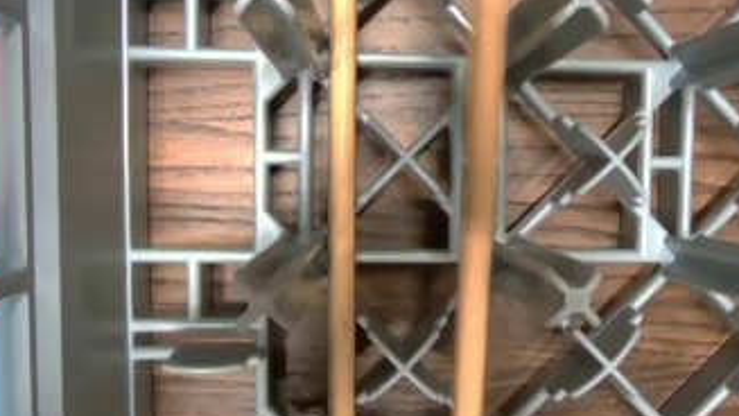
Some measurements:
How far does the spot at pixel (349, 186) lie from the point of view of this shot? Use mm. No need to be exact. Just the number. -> 189
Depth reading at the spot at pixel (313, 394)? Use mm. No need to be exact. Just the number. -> 211
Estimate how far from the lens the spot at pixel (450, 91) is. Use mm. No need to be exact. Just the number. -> 205
